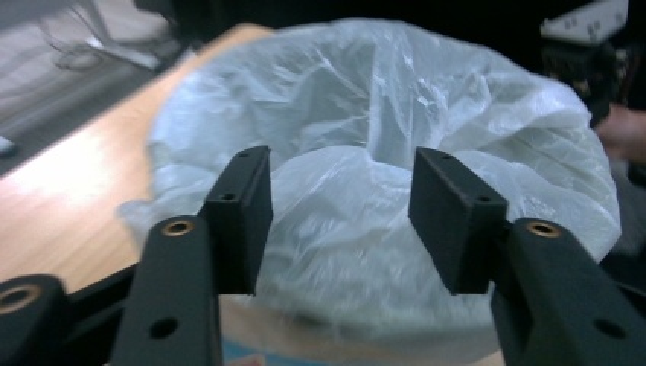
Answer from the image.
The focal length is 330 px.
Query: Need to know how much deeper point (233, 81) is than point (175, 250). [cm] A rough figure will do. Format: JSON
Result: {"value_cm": 14}
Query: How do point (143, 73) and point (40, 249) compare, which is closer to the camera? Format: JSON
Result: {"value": "point (40, 249)"}
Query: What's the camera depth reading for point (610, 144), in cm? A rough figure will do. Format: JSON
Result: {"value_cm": 33}
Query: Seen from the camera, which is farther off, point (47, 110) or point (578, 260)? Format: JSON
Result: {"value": "point (47, 110)"}
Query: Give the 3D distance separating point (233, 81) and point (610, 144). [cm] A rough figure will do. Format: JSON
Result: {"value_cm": 37}
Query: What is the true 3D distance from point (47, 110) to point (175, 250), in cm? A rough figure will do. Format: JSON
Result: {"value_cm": 190}
